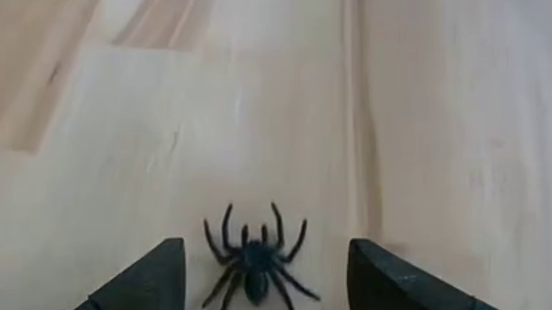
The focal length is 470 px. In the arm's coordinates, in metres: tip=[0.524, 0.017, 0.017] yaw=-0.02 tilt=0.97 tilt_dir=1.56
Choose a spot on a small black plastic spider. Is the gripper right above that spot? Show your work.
Small black plastic spider: at (255, 261)
Going straight down, the gripper lands at: (273, 286)
Gap right in the picture ≈ -0.005 m
Gap up in the picture ≈ 0.006 m
Picture right, in the arm's axes = (cos(yaw), sin(yaw)) = (cos(-0.02), sin(-0.02)) = (1.000, -0.020)
Picture up, in the arm's axes = (-sin(yaw), cos(yaw)) = (0.020, 1.000)
Move = gap right × picture right + gap up × picture up = -0.005 × (1.000, -0.020) + 0.006 × (0.020, 1.000) = (-0.005, 0.006) m
New position = tip + move = (0.524, 0.017) + (-0.005, 0.006) = (0.519, 0.023) m
Length of the move = √((-0.005)² + 0.006²) = 0.008 m
Lined up (within 0.02 m)? 0.008 < 0.02, so yes
